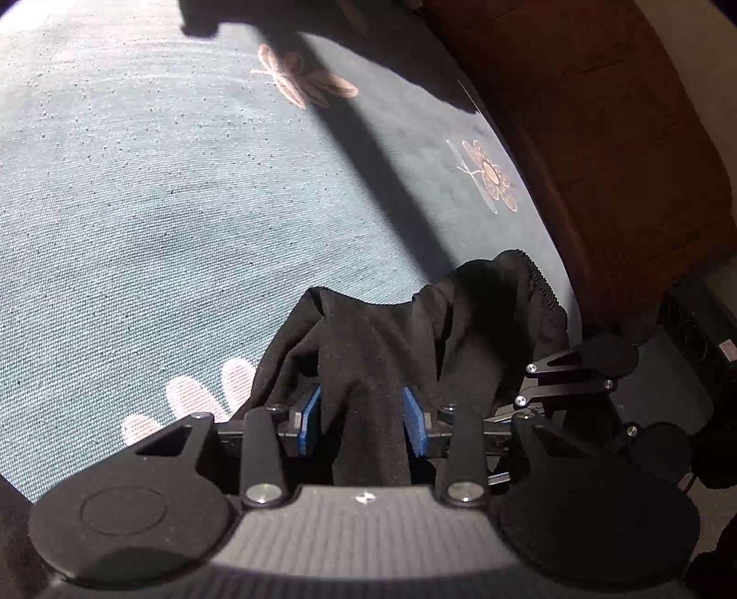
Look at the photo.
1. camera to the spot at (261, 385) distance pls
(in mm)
140mm from the camera.
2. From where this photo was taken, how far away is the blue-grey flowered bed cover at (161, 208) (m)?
It's roughly 0.134m from the lens.
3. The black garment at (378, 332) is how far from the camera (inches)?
It's about 7.2in away.
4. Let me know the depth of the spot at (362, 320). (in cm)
It's 17.8cm away.
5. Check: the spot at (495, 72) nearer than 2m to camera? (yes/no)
Yes.
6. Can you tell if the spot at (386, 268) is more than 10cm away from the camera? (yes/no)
Yes.
